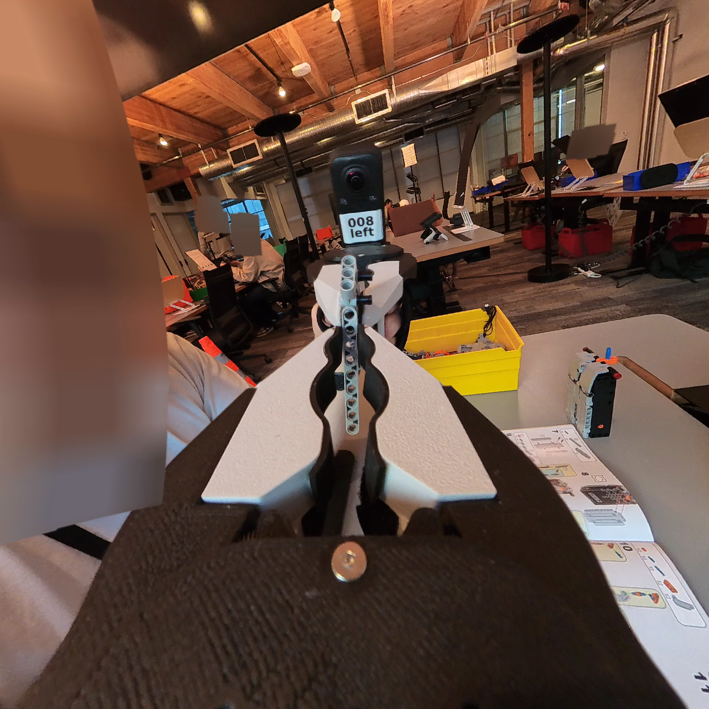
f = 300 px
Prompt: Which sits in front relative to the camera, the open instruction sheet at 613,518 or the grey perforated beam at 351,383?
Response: grey perforated beam

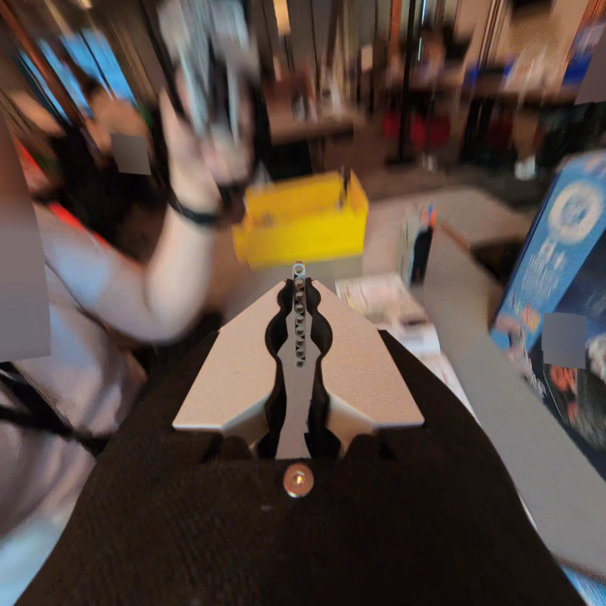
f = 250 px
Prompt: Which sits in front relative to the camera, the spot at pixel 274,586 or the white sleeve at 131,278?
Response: spot at pixel 274,586

